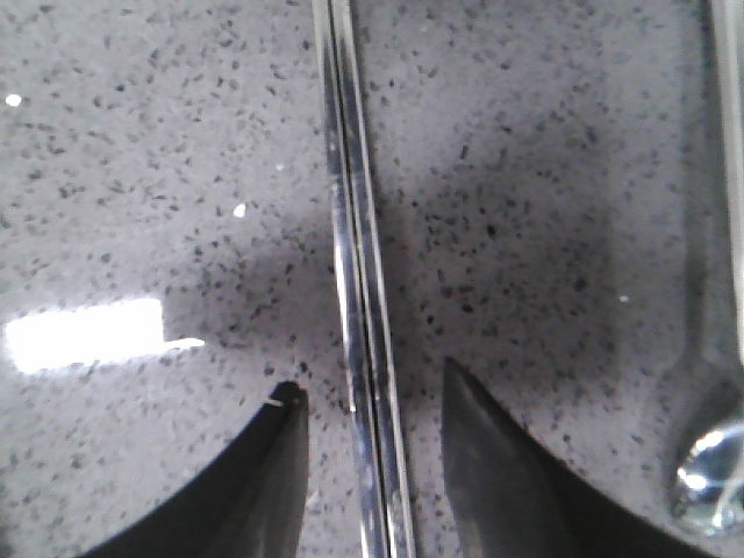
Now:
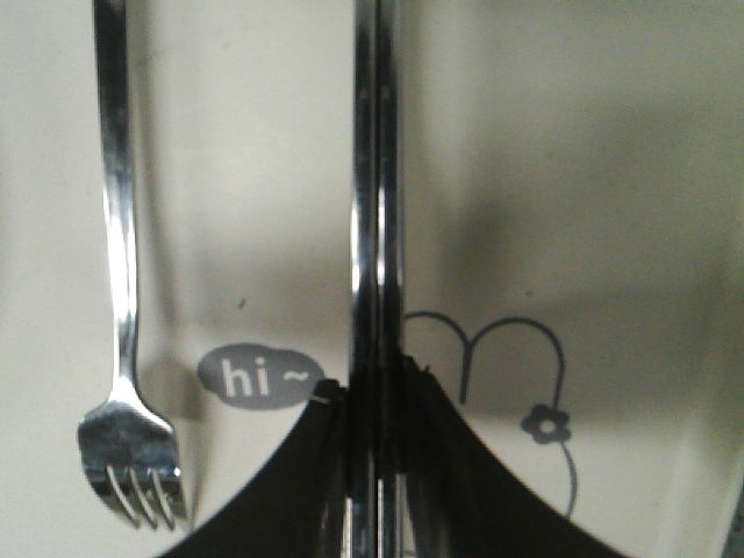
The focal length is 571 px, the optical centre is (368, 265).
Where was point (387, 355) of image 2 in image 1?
moved
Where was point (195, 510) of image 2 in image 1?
out of view
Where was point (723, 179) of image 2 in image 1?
out of view
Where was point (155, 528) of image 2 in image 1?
out of view
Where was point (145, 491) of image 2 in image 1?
out of view
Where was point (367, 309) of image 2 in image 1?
moved
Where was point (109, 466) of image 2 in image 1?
out of view
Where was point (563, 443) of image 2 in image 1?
out of view
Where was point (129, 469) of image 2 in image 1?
out of view
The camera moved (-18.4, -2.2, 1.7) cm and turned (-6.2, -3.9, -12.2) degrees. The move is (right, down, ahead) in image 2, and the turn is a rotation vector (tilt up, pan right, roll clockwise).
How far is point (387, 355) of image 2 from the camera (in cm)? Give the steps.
Same point in image 1: it moved, so can't triangulate
Depth by eye ~ 12.1 cm
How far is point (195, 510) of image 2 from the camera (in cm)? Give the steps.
Same point in image 1: out of view, so can't triangulate
Depth by eye ~ 15.6 cm
